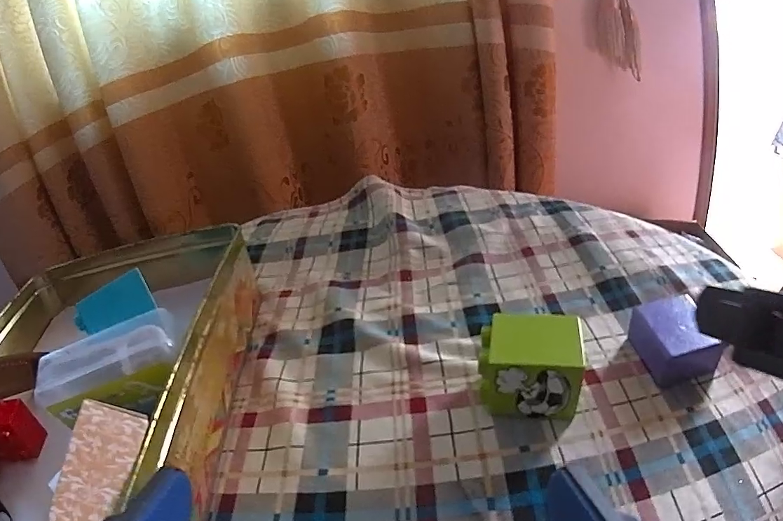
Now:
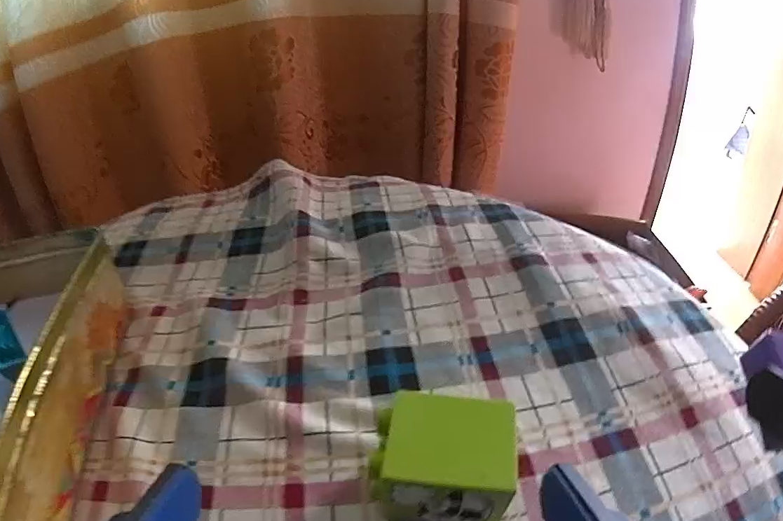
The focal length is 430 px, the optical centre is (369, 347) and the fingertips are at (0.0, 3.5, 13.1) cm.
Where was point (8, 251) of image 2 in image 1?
[136, 249]
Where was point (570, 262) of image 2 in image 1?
[617, 237]
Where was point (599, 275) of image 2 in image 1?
[640, 245]
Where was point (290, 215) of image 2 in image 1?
[388, 217]
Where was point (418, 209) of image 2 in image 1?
[491, 207]
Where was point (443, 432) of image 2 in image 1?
[529, 336]
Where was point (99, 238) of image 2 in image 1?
[238, 231]
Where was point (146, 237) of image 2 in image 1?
[264, 241]
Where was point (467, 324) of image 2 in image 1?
[539, 286]
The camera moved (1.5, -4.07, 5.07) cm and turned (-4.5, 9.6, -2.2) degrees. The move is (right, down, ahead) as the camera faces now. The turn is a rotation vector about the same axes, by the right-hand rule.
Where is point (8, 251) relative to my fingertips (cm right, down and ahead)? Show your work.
Match in image 1: (136, 249)
Lens distortion: too large to triangulate
Depth ≈ 18.6 cm
Right of the camera ≈ -21.7 cm
Down from the camera ≈ -5.8 cm
Offset = (right, down, depth) − fingertips = (-21.7, -5.8, 18.6) − (0.0, 3.5, 13.1) = (-21.7, -9.3, 5.5) cm
Would closing now pinch that exact spot? no
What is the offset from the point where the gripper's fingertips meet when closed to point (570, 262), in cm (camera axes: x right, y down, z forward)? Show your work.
Match in image 1: (617, 237)
Lens distortion: too large to triangulate
Depth ≈ 21.5 cm
Right of the camera ≈ 11.1 cm
Down from the camera ≈ -4.7 cm
Offset = (right, down, depth) − fingertips = (11.1, -4.7, 21.5) − (0.0, 3.5, 13.1) = (11.1, -8.2, 8.4) cm
Would closing now pinch that exact spot? no
